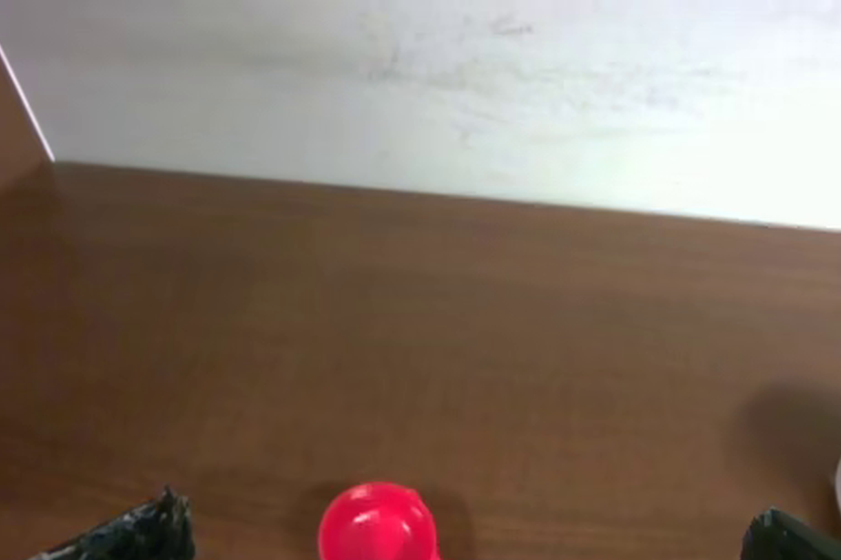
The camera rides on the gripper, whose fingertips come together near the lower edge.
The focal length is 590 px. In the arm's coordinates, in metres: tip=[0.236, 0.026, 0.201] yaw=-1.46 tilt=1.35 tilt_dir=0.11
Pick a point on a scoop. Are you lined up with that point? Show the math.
Scoop: pixel (376, 531)
Going straight down, the gripper lands: below the picture
Gap right in the picture ≈ -0.047 m
Gap up in the picture ≈ 0.125 m
Picture right, in the arm's axes = (cos(yaw), sin(yaw)) = (cos(-1.46), sin(-1.46)) = (0.111, -0.994)
Picture up, in the arm's axes = (-sin(yaw), cos(yaw)) = (0.994, 0.111)
Move = gap right × picture right + gap up × picture up = -0.047 × (0.111, -0.994) + 0.125 × (0.994, 0.111) = (0.119, 0.061) m
Goal = tip + move = (0.236, 0.026) + (0.119, 0.061) = (0.355, 0.087) m
Length of the move = √(0.119² + 0.061²) = 0.134 m
Lined up (within 0.02 m)? 0.134 ≥ 0.02, so no
